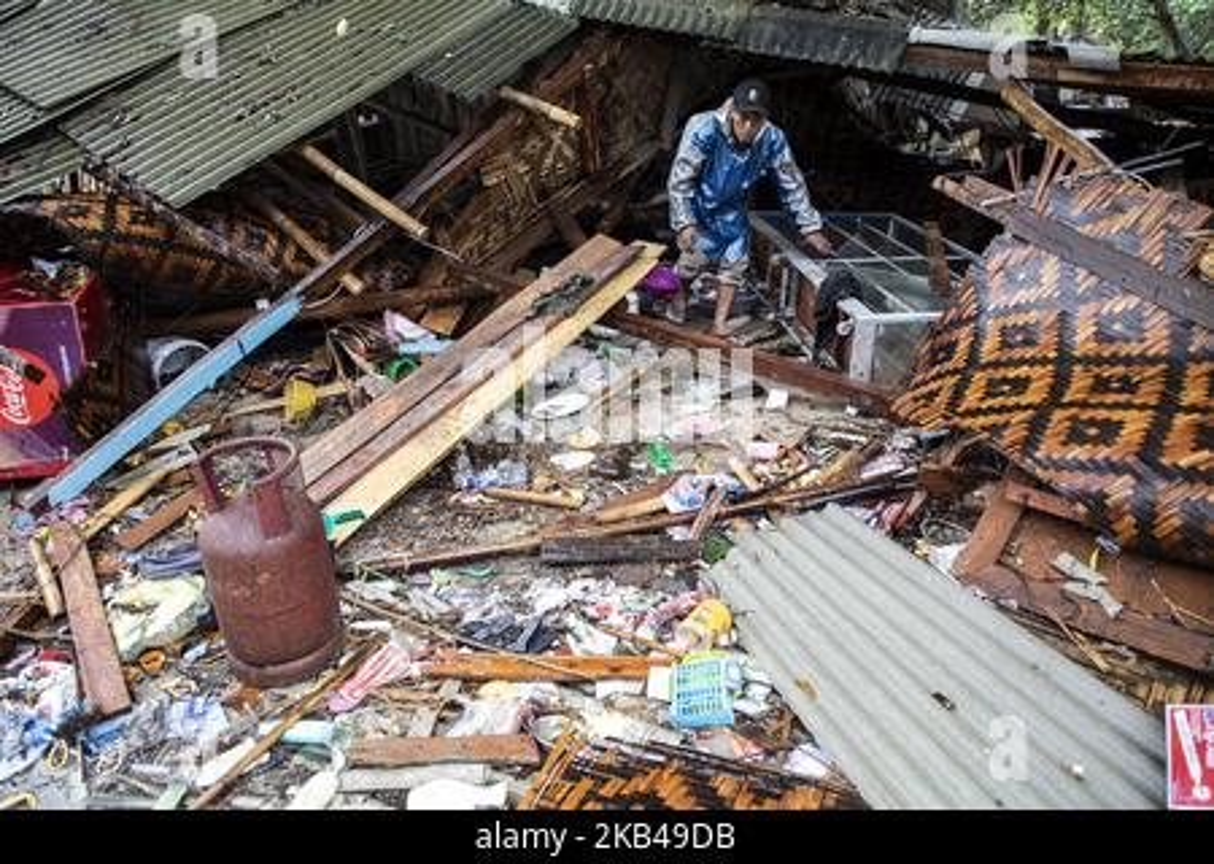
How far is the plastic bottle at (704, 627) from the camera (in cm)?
431.6
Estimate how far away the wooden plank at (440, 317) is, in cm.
709.2
